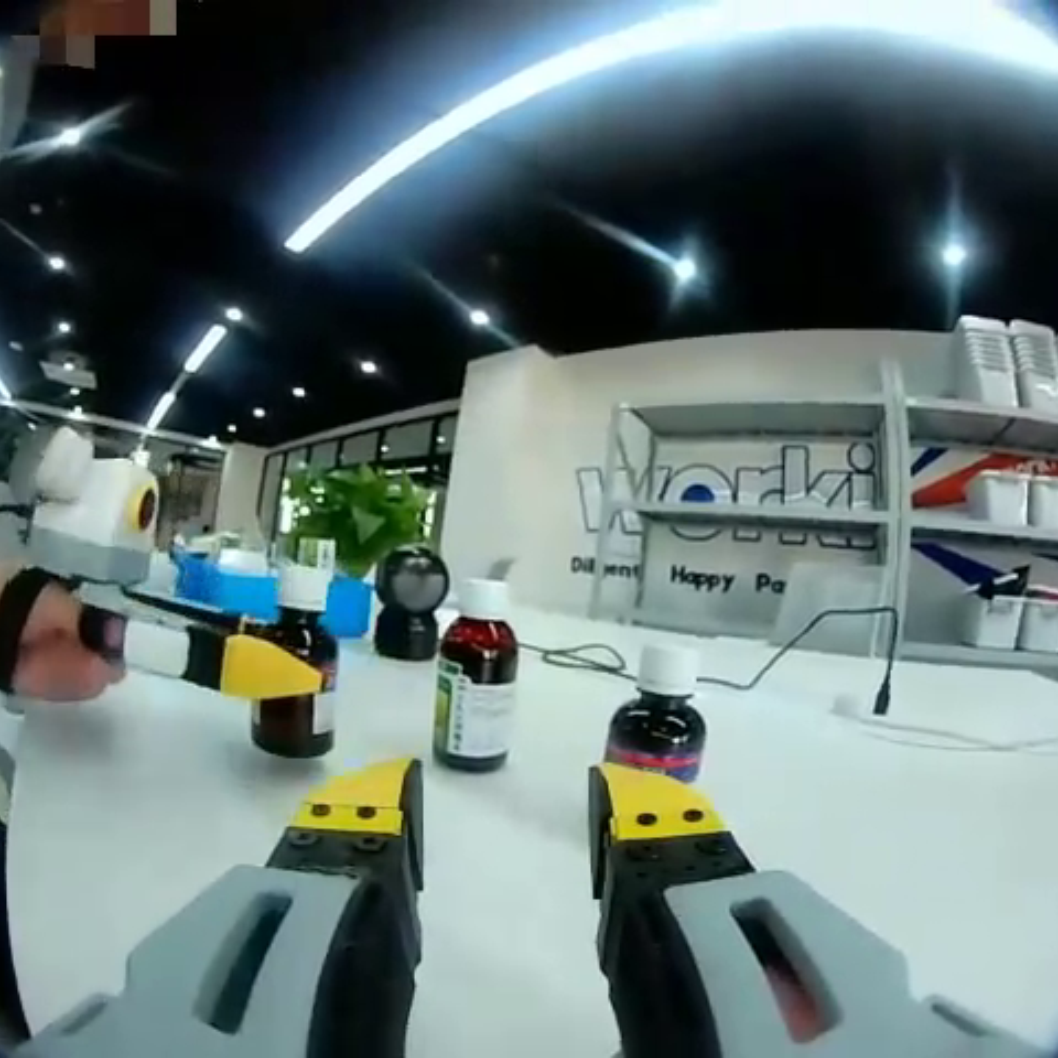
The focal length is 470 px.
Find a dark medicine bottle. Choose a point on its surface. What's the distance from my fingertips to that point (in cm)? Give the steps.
Where the fingertips would meet: pixel (560, 733), depth ≈ 12.8 cm
Dark medicine bottle: pixel (474, 695), depth ≈ 25.4 cm
Ahead = object depth − fingertip depth = 25.4 − 12.8 = 12.6 cm
Right of the fingertips ≈ -3.8 cm
Down from the fingertips ≈ 3.1 cm
Straight-line distance = √(ahead² + right² + down²) = √(12.6² + (-3.8)² + 3.1²) = 13.5 cm
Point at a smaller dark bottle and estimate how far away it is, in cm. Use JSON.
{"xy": [657, 728], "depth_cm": 18.9}
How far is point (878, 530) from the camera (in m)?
1.932
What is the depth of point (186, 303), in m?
2.889
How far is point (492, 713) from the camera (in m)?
0.257
